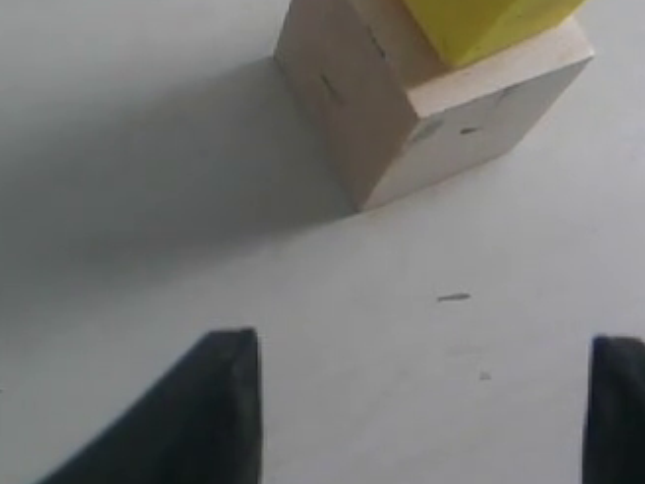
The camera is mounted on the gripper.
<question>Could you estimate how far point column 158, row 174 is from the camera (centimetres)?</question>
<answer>37.0 centimetres, roughly.</answer>
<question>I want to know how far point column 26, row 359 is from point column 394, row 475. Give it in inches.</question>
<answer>Best guess: 5.1 inches.</answer>
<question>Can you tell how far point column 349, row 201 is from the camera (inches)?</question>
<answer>I'd say 15.1 inches.</answer>
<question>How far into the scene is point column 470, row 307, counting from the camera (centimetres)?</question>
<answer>The depth is 37.6 centimetres.</answer>
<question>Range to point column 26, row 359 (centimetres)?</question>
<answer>I'd estimate 33.5 centimetres.</answer>
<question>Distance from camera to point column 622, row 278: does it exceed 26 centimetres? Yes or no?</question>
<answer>yes</answer>
